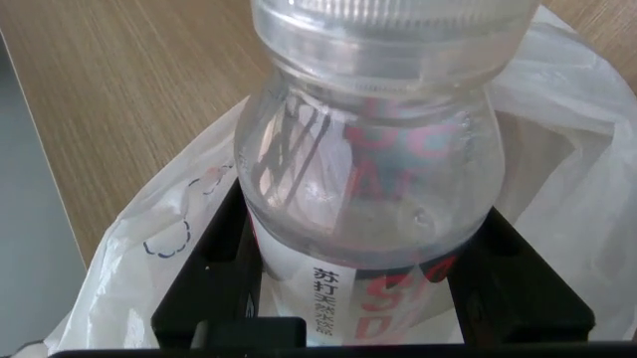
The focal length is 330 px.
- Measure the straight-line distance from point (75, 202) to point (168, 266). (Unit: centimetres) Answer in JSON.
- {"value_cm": 12.8}
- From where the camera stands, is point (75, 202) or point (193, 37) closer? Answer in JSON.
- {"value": "point (75, 202)"}
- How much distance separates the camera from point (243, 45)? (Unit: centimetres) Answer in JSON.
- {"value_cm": 27.9}
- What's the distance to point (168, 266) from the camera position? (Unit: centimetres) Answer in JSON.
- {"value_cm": 13.1}
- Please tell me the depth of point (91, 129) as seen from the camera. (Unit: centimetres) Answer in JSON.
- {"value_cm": 23.7}
